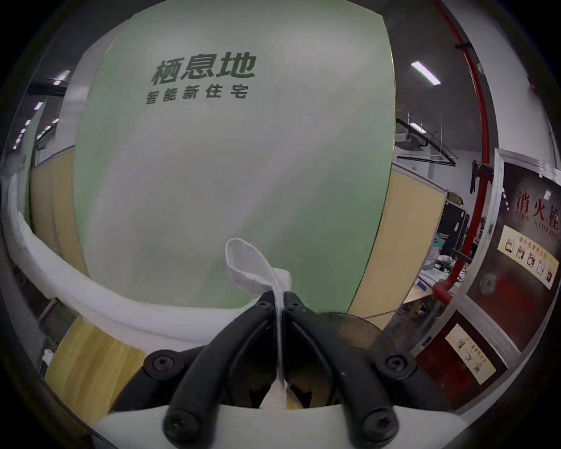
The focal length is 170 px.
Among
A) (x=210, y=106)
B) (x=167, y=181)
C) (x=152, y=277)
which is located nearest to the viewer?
(x=210, y=106)

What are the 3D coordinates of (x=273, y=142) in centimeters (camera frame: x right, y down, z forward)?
(-1.8, -19.0, 35.4)

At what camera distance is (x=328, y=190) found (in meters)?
0.40

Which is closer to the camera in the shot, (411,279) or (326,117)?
(326,117)

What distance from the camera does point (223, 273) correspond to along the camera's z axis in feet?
1.44

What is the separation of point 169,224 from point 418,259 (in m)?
0.95

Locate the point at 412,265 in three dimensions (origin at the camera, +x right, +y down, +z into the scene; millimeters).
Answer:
(591, 184, 576)

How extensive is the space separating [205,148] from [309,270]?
1.385 feet

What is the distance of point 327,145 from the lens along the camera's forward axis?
1.197 ft

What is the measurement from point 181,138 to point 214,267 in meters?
0.35

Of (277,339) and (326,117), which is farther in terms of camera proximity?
(326,117)

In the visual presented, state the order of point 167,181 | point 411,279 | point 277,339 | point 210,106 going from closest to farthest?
1. point 277,339
2. point 210,106
3. point 167,181
4. point 411,279

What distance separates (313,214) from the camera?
1.352 ft

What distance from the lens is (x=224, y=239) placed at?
411mm

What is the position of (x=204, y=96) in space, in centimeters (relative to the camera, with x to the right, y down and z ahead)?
(-18.8, -31.4, 30.0)

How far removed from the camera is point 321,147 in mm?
366

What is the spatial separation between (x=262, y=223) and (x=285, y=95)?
1.072 feet

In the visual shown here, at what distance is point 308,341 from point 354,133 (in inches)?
17.72

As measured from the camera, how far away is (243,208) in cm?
39.3

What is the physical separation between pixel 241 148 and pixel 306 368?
0.40m

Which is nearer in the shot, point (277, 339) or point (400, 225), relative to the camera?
point (277, 339)

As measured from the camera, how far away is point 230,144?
0.35 metres

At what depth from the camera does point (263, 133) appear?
346 millimetres
